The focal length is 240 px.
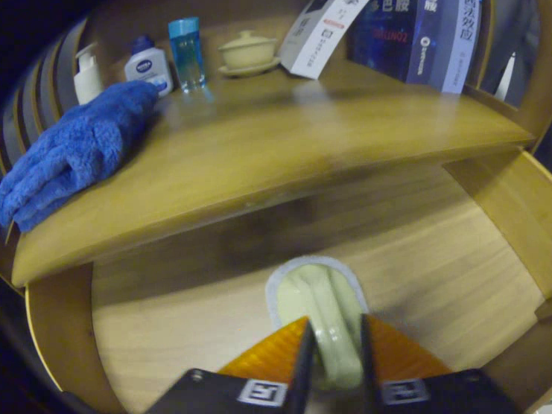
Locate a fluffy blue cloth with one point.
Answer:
(75,151)

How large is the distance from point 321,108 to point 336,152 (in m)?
0.074

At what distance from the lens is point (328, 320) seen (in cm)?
13.1

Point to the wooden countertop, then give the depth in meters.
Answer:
[306,143], 0.147 meters

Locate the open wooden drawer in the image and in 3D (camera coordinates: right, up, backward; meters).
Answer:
[456, 247], at (0.174, -0.044, -0.188)

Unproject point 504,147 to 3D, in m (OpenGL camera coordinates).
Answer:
(0.190, 0.069, -0.136)

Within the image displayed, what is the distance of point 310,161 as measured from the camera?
133mm

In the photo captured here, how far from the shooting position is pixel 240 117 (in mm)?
191

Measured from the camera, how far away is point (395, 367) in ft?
0.228

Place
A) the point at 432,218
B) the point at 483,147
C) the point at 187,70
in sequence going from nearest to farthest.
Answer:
the point at 483,147
the point at 432,218
the point at 187,70

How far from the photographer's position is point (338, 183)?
13.1 cm

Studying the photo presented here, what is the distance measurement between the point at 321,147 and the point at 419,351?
5.47 inches

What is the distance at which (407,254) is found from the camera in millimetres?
196

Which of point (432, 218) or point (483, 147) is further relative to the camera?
point (432, 218)

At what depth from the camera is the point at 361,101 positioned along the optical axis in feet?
0.621

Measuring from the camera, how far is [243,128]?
174 mm

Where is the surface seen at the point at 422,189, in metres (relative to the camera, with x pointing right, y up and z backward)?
(0.170, 0.027, -0.250)

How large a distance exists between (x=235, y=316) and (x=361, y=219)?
6.37 inches

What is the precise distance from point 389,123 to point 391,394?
18.4 centimetres

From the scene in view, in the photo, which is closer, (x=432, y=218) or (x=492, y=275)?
(x=492, y=275)
